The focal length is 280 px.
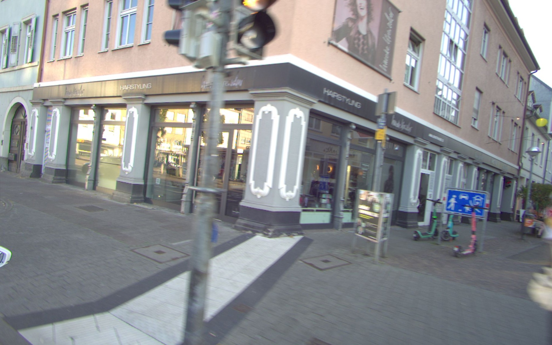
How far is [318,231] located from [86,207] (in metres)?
6.07

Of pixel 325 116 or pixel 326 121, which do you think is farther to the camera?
pixel 326 121

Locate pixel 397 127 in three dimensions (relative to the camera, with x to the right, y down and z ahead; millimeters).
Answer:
(3973, -1685, 9345)

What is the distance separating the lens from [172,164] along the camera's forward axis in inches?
391

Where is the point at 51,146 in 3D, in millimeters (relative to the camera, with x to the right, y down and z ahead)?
(-9036, -1303, 11325)

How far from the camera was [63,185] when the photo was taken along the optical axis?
11124 mm

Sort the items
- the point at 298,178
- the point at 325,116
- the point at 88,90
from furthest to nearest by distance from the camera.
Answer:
the point at 88,90 > the point at 325,116 > the point at 298,178

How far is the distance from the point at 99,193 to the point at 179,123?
13.4 ft

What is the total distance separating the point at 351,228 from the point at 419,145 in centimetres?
457

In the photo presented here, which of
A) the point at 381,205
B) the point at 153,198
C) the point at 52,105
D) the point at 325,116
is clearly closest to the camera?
the point at 381,205

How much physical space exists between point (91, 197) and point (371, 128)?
898 cm

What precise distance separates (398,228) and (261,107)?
256 inches

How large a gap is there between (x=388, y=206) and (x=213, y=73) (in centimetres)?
435

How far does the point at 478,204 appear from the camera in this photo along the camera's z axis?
300 inches

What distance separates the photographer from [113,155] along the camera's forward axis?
58.6 metres

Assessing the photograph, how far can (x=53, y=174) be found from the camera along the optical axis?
11.2m

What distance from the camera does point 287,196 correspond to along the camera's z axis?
6.55 meters

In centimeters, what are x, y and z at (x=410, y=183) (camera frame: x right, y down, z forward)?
(493, 13, 1051)

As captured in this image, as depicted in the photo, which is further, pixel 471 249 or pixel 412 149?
pixel 412 149

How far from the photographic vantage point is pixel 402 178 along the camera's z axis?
419 inches

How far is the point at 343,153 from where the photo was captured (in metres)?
8.22

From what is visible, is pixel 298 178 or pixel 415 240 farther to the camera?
pixel 415 240

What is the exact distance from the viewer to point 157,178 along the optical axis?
348 inches
